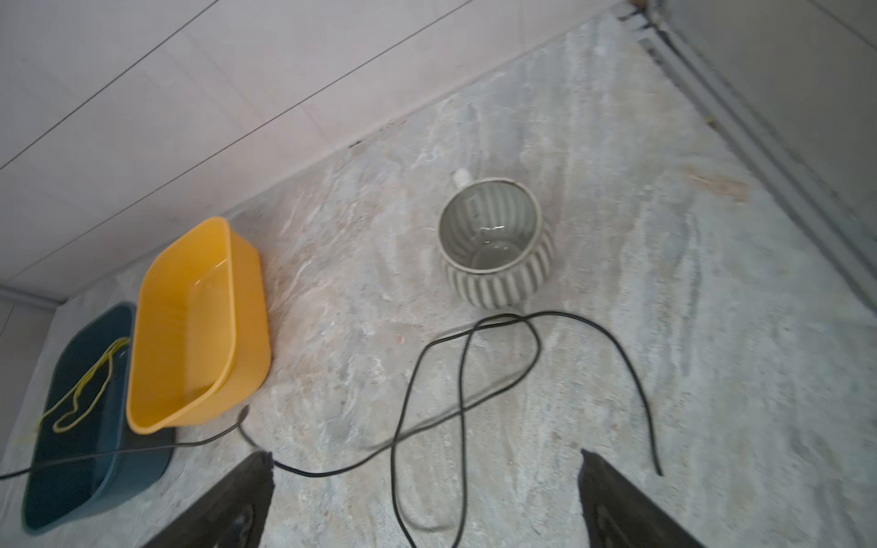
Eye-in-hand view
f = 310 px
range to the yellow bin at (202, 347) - 434 mm
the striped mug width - 96 mm
